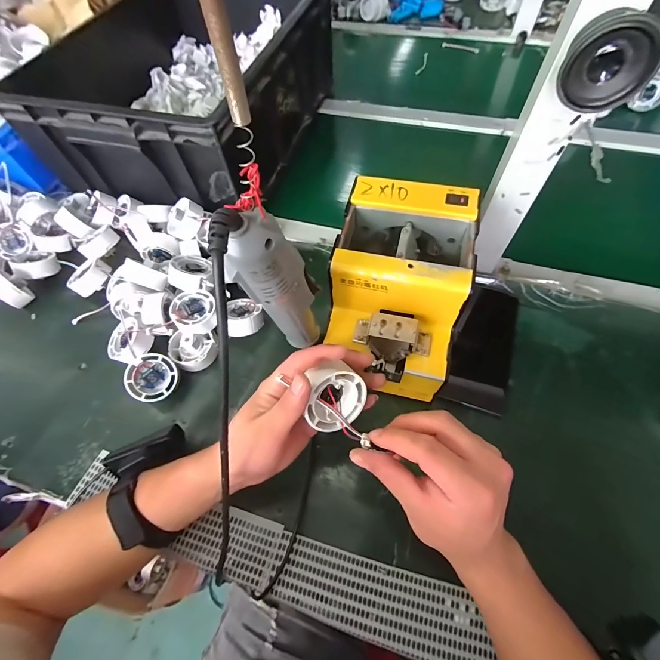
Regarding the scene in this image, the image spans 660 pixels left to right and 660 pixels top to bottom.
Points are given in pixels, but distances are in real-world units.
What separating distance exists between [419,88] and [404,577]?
1209mm

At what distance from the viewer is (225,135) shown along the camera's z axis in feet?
1.33

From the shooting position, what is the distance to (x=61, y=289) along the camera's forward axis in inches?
19.73

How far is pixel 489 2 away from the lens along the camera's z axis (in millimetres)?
825

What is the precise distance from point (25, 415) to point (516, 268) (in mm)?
646

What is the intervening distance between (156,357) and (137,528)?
18.0 cm

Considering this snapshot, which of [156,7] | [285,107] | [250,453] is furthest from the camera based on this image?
[156,7]

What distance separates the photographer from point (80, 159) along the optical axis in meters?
0.49

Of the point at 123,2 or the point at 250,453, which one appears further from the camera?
the point at 123,2

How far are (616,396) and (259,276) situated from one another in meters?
0.42

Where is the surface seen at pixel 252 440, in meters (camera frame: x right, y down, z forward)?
(-0.058, 0.083, 0.254)

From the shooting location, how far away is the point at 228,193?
1.561ft

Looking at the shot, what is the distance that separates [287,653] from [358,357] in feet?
1.20

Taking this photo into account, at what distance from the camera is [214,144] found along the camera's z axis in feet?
1.33

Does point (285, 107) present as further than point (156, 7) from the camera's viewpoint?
No

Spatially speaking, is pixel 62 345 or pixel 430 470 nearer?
pixel 430 470

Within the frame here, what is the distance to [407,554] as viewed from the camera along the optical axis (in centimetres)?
31.4

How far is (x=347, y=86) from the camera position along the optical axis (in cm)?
110.2

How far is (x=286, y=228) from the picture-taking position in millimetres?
524

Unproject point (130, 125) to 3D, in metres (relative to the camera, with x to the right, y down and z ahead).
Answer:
(-0.241, -0.247, 0.411)

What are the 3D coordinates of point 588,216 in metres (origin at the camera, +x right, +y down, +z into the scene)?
(0.478, -0.209, 0.629)

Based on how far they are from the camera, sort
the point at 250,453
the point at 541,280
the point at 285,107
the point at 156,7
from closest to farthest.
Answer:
the point at 250,453 < the point at 541,280 < the point at 285,107 < the point at 156,7

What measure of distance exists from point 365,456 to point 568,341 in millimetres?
317
